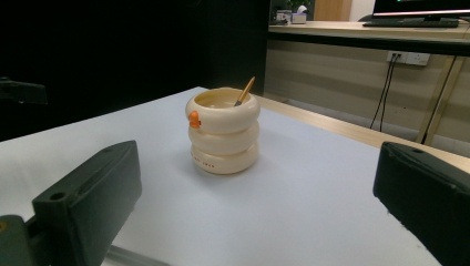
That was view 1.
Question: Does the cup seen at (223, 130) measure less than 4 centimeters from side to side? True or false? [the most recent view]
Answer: False

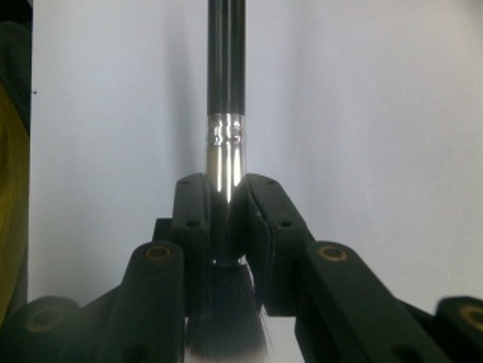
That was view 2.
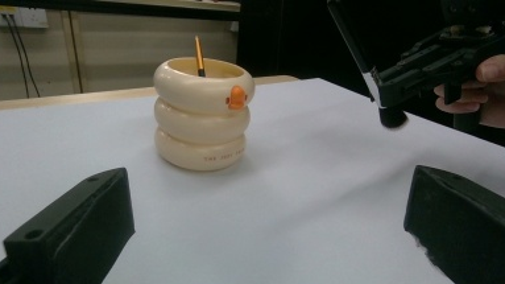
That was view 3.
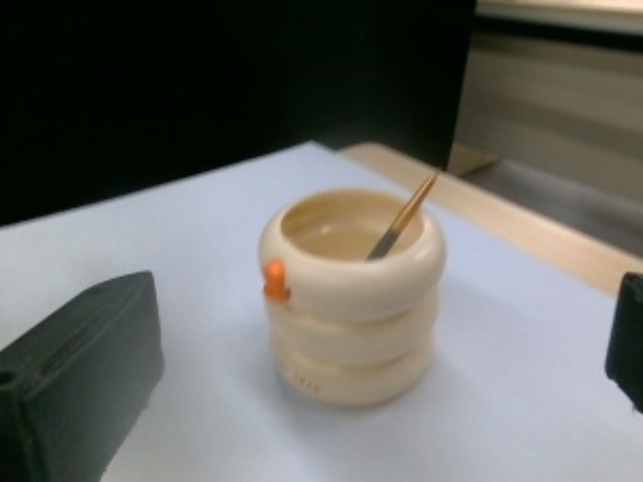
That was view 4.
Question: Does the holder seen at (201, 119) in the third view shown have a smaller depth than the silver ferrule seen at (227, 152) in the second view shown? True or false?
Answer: False

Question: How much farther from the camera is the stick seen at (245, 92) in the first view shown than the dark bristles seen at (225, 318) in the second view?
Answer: 26.3 centimeters

